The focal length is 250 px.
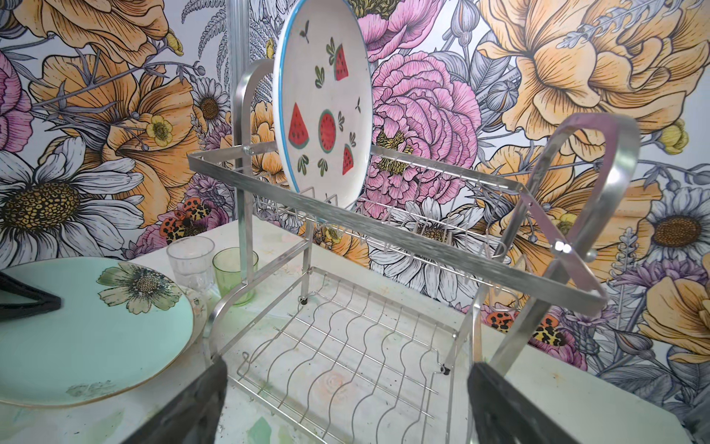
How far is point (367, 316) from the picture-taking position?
54.6cm

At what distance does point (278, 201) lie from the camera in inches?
7.17

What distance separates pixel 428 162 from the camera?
368mm

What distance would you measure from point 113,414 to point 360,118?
0.494m

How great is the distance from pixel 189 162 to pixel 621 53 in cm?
62.0

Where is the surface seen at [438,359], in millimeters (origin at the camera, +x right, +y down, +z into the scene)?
(175, 225, 483)

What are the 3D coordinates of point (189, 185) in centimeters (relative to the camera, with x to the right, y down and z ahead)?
(-45.2, -13.2, 70.8)

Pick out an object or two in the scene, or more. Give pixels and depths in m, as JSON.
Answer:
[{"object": "watermelon plate", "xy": [323, 111], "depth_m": 0.260}]

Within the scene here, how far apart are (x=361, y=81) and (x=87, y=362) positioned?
0.428 meters

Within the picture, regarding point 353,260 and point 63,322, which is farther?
point 353,260

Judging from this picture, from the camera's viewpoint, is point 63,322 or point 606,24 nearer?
point 63,322

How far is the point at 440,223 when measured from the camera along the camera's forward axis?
597 millimetres

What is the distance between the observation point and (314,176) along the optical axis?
0.263 m

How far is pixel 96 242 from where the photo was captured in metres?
0.563

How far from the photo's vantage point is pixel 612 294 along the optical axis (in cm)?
48.2

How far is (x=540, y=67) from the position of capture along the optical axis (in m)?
0.435

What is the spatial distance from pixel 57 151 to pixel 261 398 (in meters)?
0.569

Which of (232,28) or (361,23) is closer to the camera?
(361,23)
